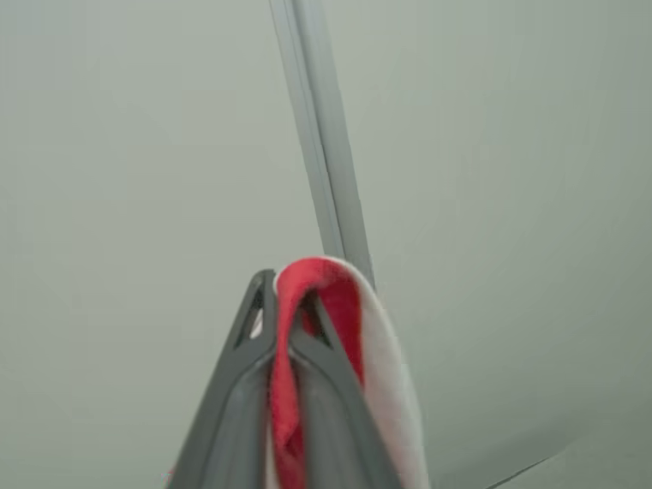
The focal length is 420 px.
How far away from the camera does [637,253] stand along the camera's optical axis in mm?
813

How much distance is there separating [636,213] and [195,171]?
2.529ft

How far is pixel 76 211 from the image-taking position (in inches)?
17.88

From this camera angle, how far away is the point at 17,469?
1.462 feet

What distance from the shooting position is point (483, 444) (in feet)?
2.390

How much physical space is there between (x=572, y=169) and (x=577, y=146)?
1.50 inches

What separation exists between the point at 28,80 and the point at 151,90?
12.7 centimetres

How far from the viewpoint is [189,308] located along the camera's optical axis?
0.515m

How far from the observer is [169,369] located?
0.509 meters

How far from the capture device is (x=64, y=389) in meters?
0.462

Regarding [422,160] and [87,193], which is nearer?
[87,193]

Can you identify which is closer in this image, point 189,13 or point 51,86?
point 51,86

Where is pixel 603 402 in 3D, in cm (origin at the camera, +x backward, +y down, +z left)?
(-83.3, 30.4, -53.3)

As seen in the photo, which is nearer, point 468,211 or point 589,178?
point 468,211

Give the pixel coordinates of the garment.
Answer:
[334, 295]

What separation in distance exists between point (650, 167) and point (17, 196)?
992 mm

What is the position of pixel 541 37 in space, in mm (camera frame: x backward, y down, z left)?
(-666, -316, -328)

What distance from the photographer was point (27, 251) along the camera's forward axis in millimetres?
437
